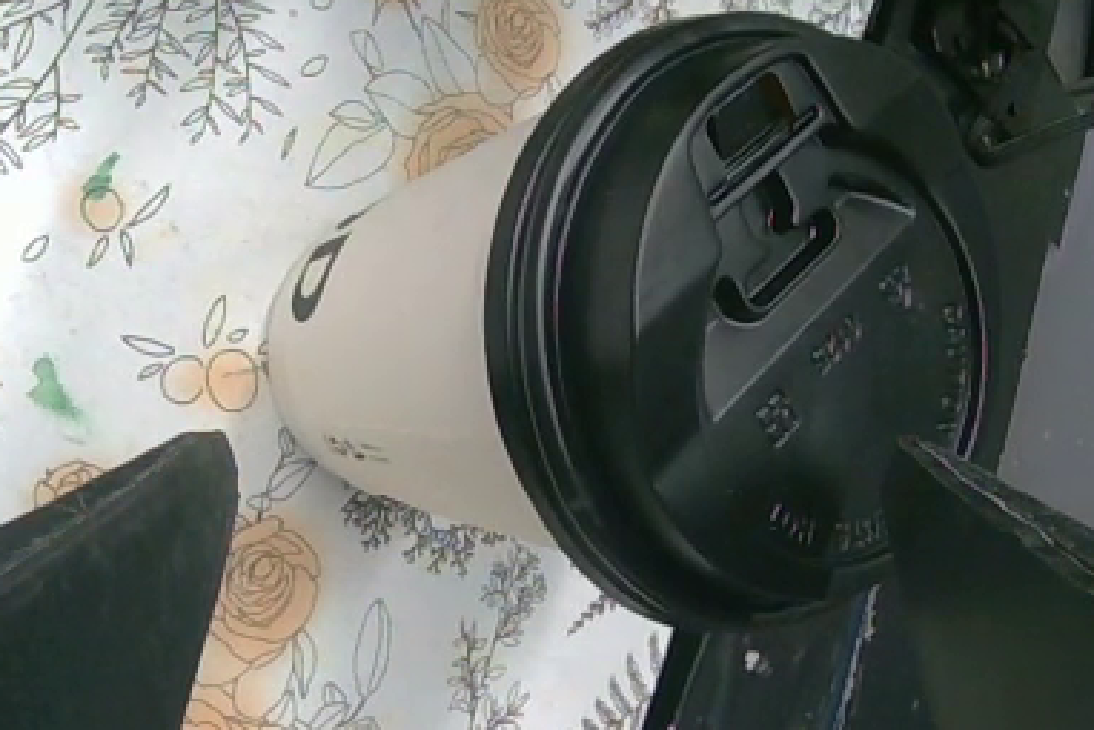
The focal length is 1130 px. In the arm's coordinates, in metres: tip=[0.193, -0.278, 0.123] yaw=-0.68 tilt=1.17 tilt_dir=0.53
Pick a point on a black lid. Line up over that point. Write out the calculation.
Black lid: pixel (737, 290)
Going straight down, the gripper lands at: (560, 463)
Gap right in the image ≈ 0.013 m
Gap up in the image ≈ 0.022 m
Image right, in the arm's axes = (cos(yaw), sin(yaw)) = (cos(-0.68), sin(-0.68)) = (0.778, -0.629)
Image up, in the arm's axes = (-sin(yaw), cos(yaw)) = (0.629, 0.778)
Move = gap right × image right + gap up × image up = 0.013 × (0.778, -0.629) + 0.022 × (0.629, 0.778) = (0.024, 0.009) m
New position = tip + move = (0.193, -0.278) + (0.024, 0.009) = (0.217, -0.269) m
Length of the move = √(0.024² + 0.009²) = 0.026 m
Lined up before the move (within 0.02 m)? 0.026 ≥ 0.02, so no
